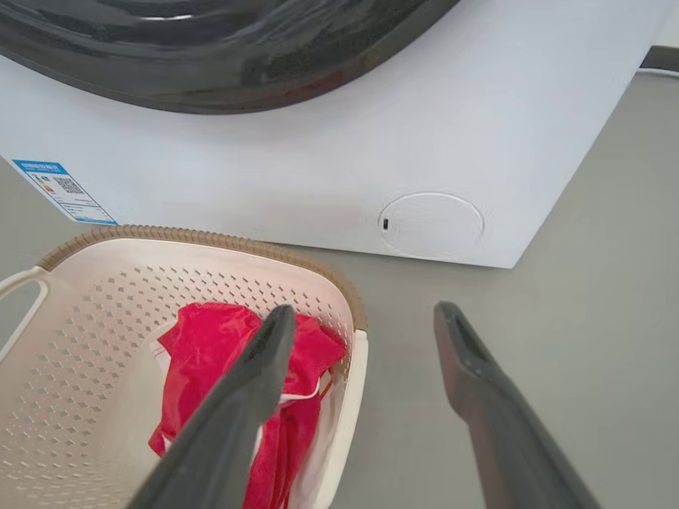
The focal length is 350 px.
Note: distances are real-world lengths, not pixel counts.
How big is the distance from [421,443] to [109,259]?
0.358m

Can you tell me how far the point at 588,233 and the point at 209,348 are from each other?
50.3 centimetres

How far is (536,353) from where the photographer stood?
1.256 ft

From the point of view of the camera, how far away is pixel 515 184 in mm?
281

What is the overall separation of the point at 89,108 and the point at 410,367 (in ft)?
1.316

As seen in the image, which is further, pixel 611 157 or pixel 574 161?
pixel 611 157

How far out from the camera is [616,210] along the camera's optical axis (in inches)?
18.33

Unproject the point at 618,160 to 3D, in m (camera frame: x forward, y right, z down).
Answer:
(0.508, 0.433, -0.147)

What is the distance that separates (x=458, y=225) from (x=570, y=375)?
213 millimetres

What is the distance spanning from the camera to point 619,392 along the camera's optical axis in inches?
13.84

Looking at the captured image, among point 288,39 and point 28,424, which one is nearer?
point 288,39

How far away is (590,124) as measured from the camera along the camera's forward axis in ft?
0.726

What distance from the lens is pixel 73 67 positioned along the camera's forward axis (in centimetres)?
25.1

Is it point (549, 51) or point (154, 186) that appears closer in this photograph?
point (549, 51)

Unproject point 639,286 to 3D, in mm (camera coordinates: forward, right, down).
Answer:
(407, 375, 41)

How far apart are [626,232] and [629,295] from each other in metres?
0.098

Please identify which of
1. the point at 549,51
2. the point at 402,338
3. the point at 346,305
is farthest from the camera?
the point at 402,338

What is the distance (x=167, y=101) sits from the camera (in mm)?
258

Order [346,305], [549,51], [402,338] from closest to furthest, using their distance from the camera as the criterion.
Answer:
[549,51] < [346,305] < [402,338]

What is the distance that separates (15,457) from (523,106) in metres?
0.473

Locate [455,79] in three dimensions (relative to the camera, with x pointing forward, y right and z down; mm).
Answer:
(215, 73, -111)

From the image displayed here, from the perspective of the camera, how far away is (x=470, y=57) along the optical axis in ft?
0.663

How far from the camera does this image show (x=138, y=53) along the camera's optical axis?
24.0cm
